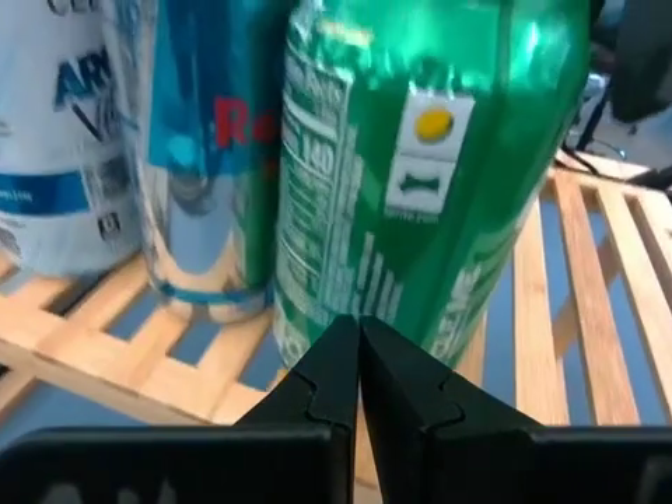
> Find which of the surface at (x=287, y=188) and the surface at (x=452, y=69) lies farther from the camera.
The surface at (x=287, y=188)
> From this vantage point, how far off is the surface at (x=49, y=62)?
12.9 cm
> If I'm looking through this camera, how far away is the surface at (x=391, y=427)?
7.7 cm
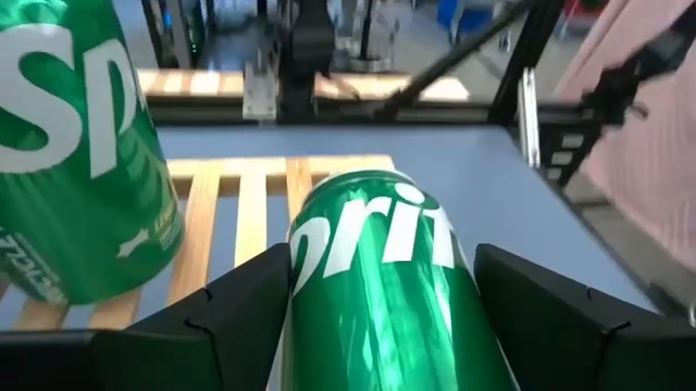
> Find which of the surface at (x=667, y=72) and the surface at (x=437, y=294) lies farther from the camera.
The surface at (x=667, y=72)
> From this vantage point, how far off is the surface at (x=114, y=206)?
11.3 cm
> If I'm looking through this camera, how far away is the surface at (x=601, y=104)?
70.8 cm
